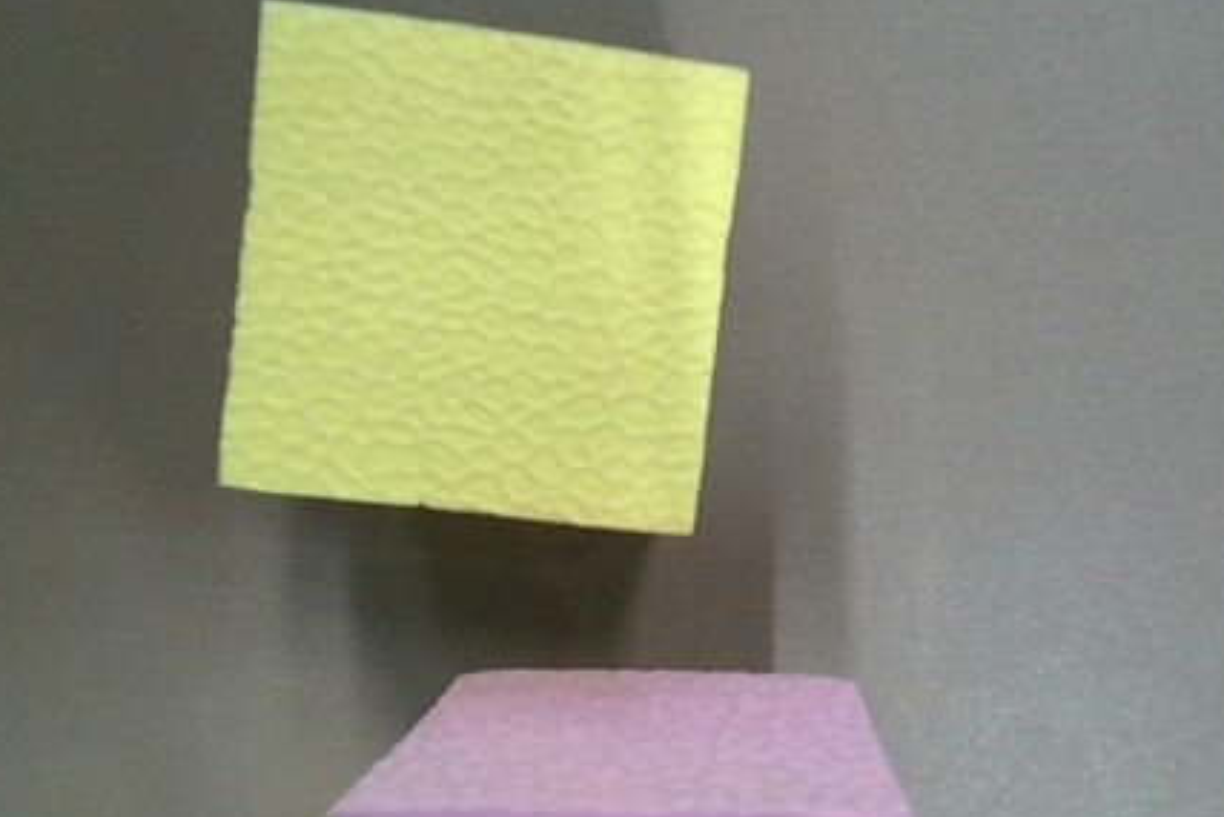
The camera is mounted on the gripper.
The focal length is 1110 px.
Query: What's the camera's distance to the yellow block located at (491, 213) (cm)?
Result: Roughly 14.1 cm from the viewpoint.
Query: How wide is the yellow block located at (491, 213) from the gripper's point of view (cm)?
Result: Something like 6.0 cm.
